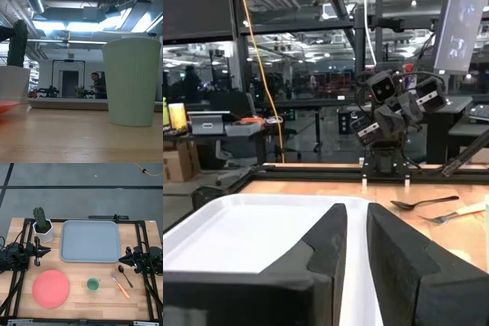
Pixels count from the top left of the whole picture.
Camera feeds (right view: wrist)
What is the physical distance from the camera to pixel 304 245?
0.07 metres

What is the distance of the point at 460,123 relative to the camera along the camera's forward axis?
1216mm

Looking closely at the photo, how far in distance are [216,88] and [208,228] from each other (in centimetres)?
332.8

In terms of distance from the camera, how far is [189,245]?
0.48 m

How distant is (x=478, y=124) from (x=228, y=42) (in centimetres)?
303.4

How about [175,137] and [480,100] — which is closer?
[175,137]

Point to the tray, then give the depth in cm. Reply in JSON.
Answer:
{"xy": [244, 244], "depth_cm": 48.3}

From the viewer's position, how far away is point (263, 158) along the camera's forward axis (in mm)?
2209

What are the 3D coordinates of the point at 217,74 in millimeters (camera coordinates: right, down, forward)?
(-1281, -1045, 3477)

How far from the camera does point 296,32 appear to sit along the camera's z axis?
135.46 inches

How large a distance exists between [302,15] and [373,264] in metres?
3.70

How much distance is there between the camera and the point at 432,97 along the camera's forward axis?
57.8 cm

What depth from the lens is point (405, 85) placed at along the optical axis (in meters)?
0.59

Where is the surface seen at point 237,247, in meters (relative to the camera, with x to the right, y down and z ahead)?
(-0.144, 0.138, 0.477)

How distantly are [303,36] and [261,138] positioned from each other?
187.1 centimetres

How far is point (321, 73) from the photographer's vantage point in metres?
3.55

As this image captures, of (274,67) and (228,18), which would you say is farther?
(274,67)

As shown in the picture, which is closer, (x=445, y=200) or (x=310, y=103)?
(x=445, y=200)
